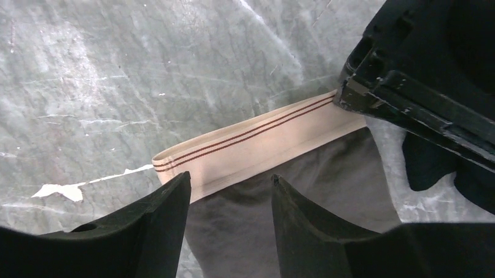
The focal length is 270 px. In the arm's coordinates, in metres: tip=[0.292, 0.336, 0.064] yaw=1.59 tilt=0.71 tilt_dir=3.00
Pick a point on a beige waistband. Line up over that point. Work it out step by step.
Beige waistband: at (239, 150)
Spot straight below the gripper: (223, 161)
Error right in the picture ≈ 0.011 m
Error up in the picture ≈ 0.008 m
Picture right, in the arm's axes = (cos(yaw), sin(yaw)) = (cos(1.59), sin(1.59)) = (-0.019, 1.000)
Picture up, in the arm's axes = (-sin(yaw), cos(yaw)) = (-1.000, -0.019)
Move = error right × picture right + error up × picture up = 0.011 × (-0.019, 1.000) + 0.008 × (-1.000, -0.019) = (-0.008, 0.011) m
New position = tip + move = (0.292, 0.336) + (-0.008, 0.011) = (0.284, 0.347) m
Distance to move = √((-0.008)² + 0.011²) = 0.014 m
Lined up to begin with (within 0.02 m)? 0.014 < 0.02, so yes
